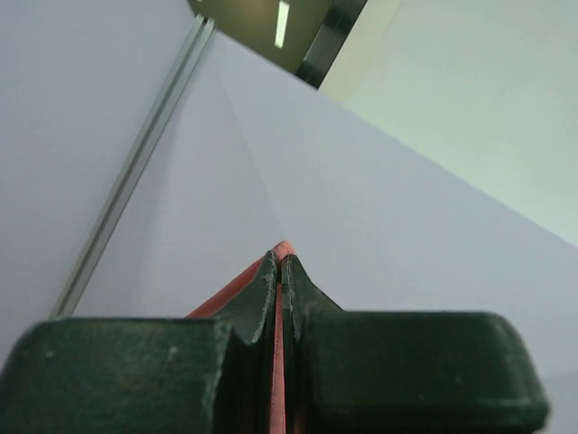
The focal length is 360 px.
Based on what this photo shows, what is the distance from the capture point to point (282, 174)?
1.985 ft

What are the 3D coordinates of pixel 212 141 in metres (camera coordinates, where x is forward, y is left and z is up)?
(0.601, 0.131, 0.131)

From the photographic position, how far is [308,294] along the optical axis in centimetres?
9.9

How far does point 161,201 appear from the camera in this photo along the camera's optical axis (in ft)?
2.102

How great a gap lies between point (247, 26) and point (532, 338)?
1.350 metres

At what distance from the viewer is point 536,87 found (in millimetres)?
781

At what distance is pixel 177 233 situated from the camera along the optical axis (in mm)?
650

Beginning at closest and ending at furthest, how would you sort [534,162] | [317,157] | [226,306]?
[226,306] → [317,157] → [534,162]

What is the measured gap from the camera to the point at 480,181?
31.35 inches

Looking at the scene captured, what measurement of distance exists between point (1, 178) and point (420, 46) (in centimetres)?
81.6

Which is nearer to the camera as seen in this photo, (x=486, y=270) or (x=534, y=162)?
(x=486, y=270)

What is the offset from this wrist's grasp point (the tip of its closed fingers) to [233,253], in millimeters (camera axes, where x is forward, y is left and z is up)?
(497, 99, -45)

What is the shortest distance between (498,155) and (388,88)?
28.8 cm

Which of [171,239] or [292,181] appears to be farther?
[171,239]

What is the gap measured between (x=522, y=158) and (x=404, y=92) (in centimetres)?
30.4

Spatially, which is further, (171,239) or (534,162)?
(534,162)

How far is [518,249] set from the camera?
59.5 centimetres

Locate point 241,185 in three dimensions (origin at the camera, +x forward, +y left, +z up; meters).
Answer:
(0.618, 0.084, 0.058)

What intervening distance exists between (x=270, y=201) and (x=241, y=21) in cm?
105.5

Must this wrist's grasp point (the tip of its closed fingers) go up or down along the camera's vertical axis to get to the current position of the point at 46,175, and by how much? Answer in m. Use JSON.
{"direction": "up", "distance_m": 0.071}

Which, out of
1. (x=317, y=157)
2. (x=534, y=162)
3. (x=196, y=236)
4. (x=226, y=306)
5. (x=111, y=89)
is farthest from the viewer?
(x=534, y=162)

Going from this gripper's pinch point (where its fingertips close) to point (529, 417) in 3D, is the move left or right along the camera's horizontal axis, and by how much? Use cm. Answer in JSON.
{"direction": "right", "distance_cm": 2.3}

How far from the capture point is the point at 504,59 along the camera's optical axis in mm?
784

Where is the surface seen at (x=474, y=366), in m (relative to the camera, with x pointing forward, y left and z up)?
(0.032, -0.017, -0.013)

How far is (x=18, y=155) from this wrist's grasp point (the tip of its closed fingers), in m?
0.365

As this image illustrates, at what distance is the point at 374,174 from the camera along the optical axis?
0.591m

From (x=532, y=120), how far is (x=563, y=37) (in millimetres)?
189
